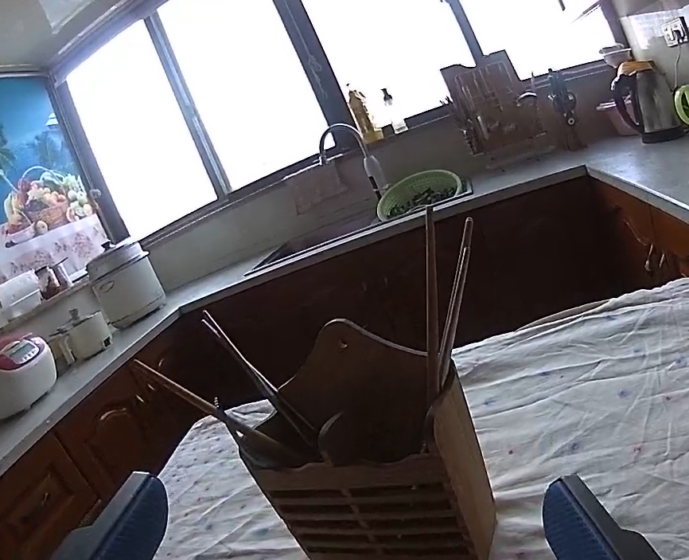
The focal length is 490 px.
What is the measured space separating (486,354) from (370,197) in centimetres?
143.9

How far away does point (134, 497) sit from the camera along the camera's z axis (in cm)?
9.5

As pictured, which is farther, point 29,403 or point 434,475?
point 29,403

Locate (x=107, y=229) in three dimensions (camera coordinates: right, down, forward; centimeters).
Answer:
(-126.7, -30.1, 241.8)

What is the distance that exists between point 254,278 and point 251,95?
104.8 cm

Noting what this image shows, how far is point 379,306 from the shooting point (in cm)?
151.6

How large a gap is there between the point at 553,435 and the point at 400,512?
183mm

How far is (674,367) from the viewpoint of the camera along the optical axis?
1.286 feet

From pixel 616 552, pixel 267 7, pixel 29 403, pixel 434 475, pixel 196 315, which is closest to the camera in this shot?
pixel 616 552

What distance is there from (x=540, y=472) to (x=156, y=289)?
5.761 ft

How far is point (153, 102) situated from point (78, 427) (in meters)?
1.73

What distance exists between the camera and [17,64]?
6.494 feet

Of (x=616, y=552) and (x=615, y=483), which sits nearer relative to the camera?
(x=616, y=552)

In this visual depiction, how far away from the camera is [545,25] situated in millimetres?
1762

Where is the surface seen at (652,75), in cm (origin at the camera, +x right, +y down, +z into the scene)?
(90.0, -63.9, 115.7)

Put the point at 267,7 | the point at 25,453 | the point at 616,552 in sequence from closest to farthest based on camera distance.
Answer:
1. the point at 616,552
2. the point at 25,453
3. the point at 267,7

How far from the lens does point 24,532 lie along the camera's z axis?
83.4 centimetres

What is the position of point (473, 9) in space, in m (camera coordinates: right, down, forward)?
(0.538, -1.171, 1.825)

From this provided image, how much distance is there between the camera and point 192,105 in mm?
2212

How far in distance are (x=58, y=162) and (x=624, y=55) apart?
2660mm

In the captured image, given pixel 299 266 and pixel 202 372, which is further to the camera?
pixel 202 372

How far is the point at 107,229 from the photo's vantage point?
7.914ft

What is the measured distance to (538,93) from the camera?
61.06 inches
